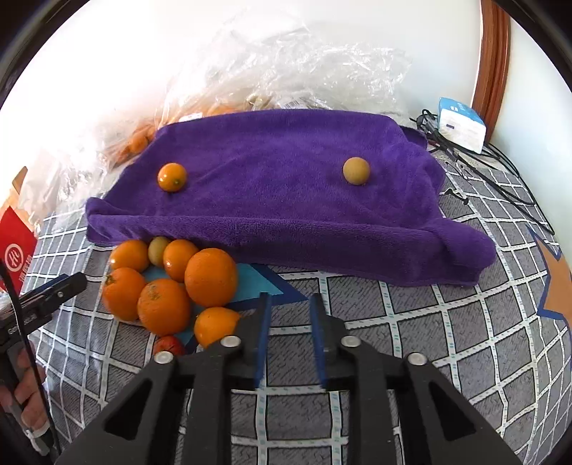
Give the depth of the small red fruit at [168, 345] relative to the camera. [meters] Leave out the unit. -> 0.110
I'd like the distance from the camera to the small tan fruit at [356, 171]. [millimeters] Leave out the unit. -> 187
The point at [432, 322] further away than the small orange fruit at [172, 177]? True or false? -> false
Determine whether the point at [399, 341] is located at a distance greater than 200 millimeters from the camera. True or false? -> false
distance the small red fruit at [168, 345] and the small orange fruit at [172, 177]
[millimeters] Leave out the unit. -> 167
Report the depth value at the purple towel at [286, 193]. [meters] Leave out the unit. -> 0.199
